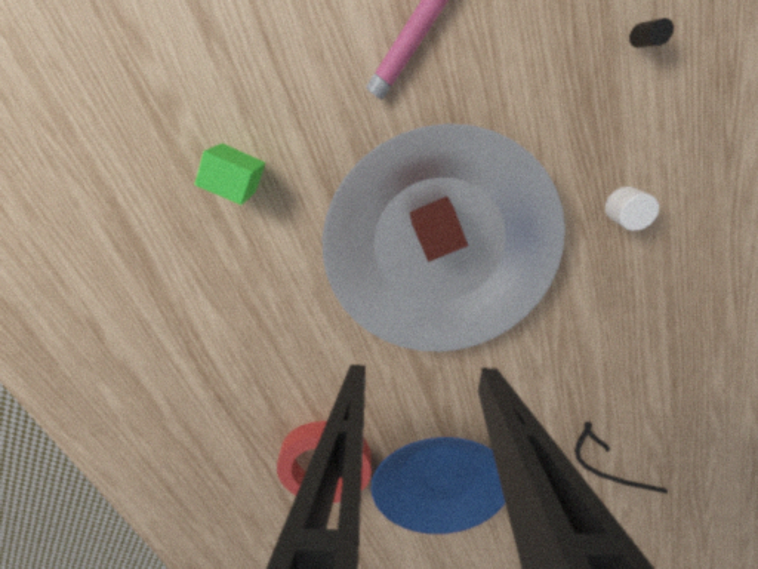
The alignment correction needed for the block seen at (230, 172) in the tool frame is 12.5cm to the left and 0.3cm up.
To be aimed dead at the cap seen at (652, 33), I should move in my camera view up.
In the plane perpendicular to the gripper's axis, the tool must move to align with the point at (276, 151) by 9.9cm to the left and 1.0cm up.
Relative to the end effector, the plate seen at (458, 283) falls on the right.
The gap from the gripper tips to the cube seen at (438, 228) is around 24.9cm.
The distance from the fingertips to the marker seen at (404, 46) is 28.3cm.
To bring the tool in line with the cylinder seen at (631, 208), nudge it right.
